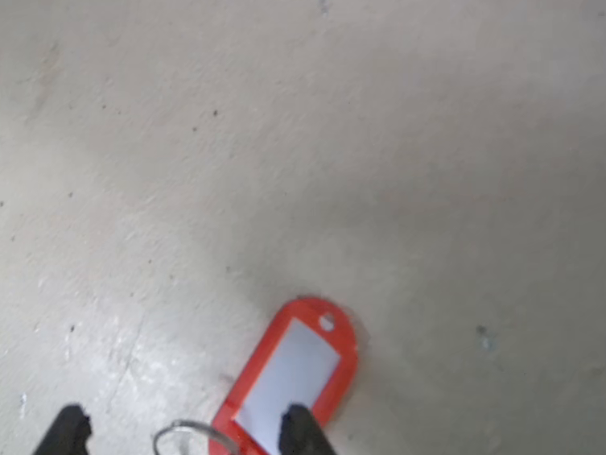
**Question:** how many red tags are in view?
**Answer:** just one

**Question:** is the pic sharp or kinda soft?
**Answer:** It's a bit soft and blurry overall.

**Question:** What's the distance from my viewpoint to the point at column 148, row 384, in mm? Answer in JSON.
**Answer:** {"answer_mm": 151}

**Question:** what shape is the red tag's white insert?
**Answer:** roughly rectangular

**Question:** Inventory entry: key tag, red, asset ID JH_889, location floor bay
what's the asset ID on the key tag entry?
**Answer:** JH_889

